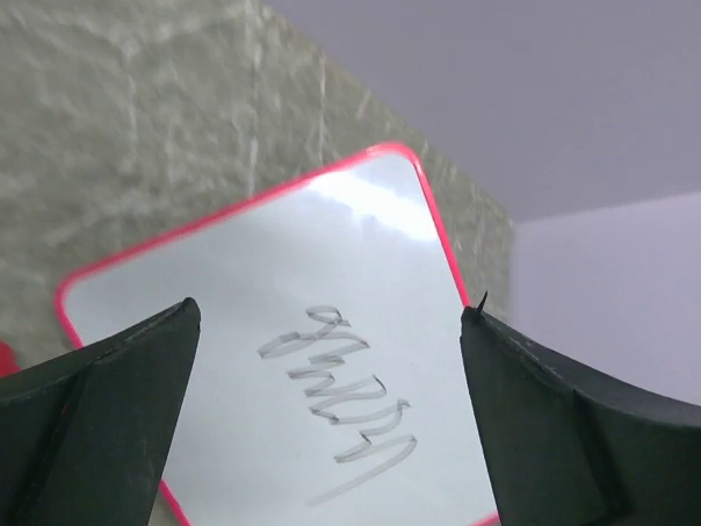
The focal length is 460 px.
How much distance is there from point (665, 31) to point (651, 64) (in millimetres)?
49

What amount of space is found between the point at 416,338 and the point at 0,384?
1.019ft

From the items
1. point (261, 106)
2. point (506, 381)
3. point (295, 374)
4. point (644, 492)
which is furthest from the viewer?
point (261, 106)

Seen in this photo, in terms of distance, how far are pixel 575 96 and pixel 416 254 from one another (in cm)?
41.7

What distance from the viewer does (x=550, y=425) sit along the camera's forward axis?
8.6cm

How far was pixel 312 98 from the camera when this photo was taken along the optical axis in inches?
21.74

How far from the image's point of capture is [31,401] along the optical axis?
0.227ft

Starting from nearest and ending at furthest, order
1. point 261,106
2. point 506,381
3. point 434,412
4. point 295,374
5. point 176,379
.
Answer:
point 506,381 → point 176,379 → point 295,374 → point 434,412 → point 261,106

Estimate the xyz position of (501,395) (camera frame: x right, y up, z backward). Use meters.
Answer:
(0.037, -0.032, -0.111)

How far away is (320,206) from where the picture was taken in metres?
0.331

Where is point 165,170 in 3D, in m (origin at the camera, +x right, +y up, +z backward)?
(-0.165, 0.083, -0.400)

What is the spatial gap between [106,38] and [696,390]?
3.016ft

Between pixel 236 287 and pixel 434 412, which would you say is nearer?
pixel 236 287

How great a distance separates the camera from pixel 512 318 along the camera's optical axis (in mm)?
940

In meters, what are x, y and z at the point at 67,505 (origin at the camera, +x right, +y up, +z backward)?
(-0.050, -0.043, -0.079)

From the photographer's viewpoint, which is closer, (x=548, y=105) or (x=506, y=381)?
(x=506, y=381)

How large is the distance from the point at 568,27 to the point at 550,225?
52.5 cm

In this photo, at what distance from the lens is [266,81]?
1.642 feet

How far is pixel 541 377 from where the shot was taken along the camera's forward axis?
0.091 m

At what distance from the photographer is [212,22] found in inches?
17.88

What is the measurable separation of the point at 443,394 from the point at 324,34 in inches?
17.35

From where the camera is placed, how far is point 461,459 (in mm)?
395
